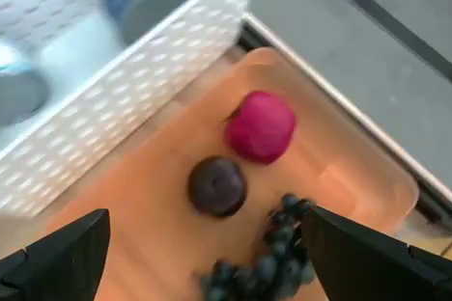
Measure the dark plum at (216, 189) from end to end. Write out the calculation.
Physical span ~ 5.2 cm
Endpoints: (212, 216), (222, 157)
Apparent span = sqrt((222 - 212)**2 + (216 - 157)**2) = 60 px
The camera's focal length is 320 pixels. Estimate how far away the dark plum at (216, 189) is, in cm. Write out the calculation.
Distance from the camera = focal length * physical span / apparent span = 320 * 5.2 / 60 = 27.7 cm
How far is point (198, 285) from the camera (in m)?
0.290
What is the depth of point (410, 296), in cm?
6.5
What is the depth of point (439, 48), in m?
1.357
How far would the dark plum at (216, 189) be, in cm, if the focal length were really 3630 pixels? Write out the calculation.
Distance from the camera = focal length * physical span / apparent span = 3630 * 5.2 / 60 = 314.6 cm
